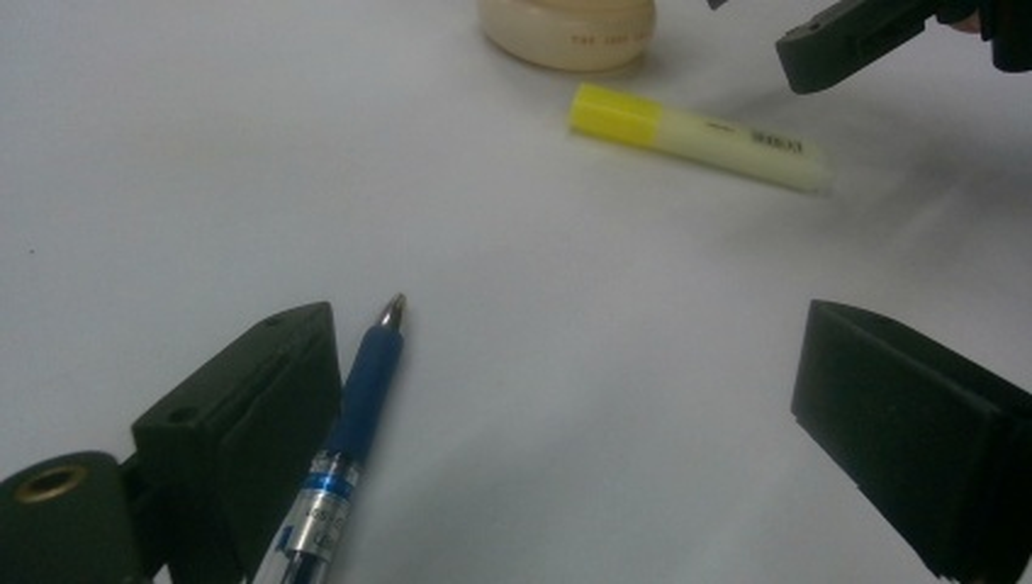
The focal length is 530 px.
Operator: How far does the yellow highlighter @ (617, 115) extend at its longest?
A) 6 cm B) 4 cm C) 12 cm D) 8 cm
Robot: C)
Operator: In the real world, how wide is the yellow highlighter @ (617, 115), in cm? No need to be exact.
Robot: 2 cm
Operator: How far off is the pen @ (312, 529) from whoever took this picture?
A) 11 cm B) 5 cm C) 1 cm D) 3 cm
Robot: A)
